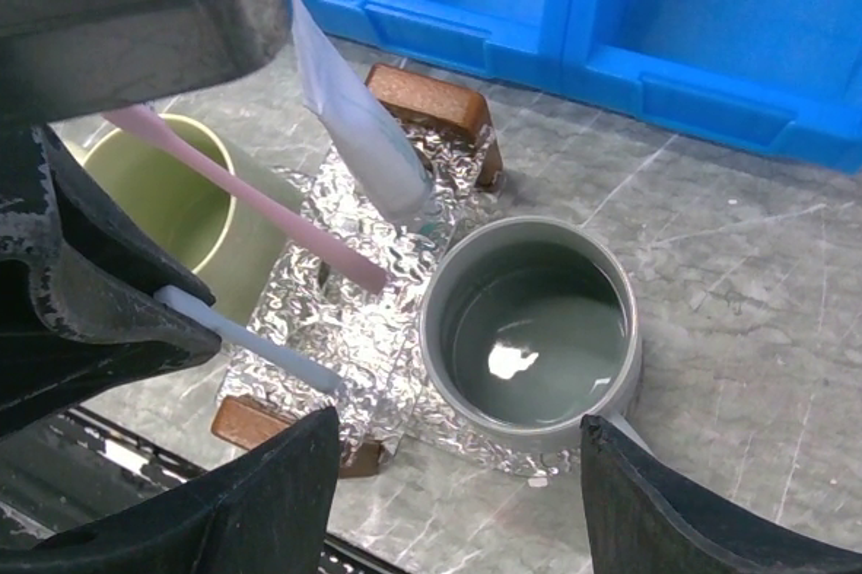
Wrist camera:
Q1. How far off are the gripper fingertips from the toothbrush seen at <346, 258>?
A1. 0.159 m

Q2. Approach-axis distance from fingertips to the green mug, please.
A2. 0.201 m

Q3. left or right of the gripper, the foil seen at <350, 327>?
A3. Left

Q4. How far across, left or right, is the green mug from the jaws?
A4. Left by 0.174 m

